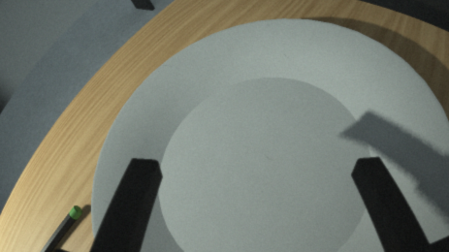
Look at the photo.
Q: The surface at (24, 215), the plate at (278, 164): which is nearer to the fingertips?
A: plate
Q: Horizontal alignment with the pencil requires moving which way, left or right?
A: left
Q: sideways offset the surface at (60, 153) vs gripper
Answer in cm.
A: 21.6 left
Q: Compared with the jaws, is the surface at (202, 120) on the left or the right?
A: left
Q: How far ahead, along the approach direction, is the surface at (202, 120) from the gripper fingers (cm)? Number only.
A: 7.1
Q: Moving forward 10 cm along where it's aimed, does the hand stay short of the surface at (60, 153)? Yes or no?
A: no
